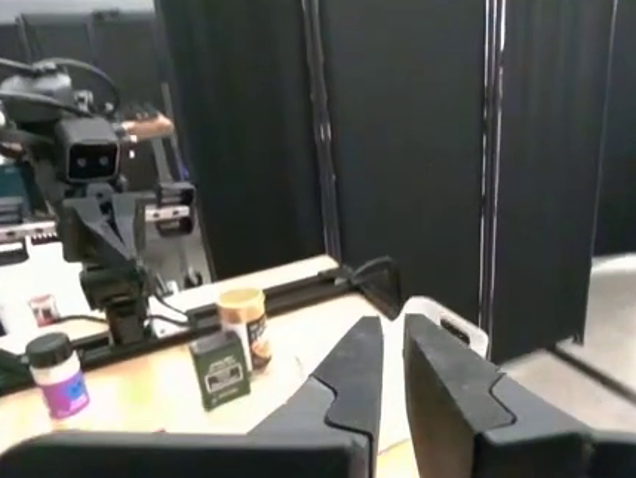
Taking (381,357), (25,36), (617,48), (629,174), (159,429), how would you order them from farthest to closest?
(25,36), (629,174), (617,48), (159,429), (381,357)

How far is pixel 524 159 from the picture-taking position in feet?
5.247

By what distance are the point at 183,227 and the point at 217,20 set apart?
1.144m

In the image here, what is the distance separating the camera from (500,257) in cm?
170.8

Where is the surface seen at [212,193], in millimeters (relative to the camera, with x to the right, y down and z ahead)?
(-342, -147, 1598)

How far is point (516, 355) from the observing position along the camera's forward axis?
1.889 metres

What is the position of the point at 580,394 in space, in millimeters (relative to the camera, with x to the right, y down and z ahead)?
(976, 576, 1708)

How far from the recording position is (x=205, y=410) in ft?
1.894

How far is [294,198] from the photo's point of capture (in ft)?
4.981

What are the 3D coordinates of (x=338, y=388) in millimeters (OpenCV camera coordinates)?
(3, 21, 68)

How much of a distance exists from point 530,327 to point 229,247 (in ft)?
3.995

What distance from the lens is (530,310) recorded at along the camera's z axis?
1842 mm

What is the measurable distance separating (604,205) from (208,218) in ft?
6.840

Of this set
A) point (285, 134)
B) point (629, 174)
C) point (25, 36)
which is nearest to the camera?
point (285, 134)

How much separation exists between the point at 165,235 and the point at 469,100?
1238 millimetres

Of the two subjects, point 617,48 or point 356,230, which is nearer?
point 356,230

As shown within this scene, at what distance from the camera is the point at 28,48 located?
4635mm

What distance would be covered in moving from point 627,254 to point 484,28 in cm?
195.4

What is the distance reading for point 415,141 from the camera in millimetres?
1472

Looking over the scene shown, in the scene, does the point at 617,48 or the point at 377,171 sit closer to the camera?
the point at 377,171

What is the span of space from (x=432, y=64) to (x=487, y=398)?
1483 mm

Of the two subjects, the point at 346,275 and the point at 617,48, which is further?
the point at 617,48

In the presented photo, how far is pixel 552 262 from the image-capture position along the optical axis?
1.800 m
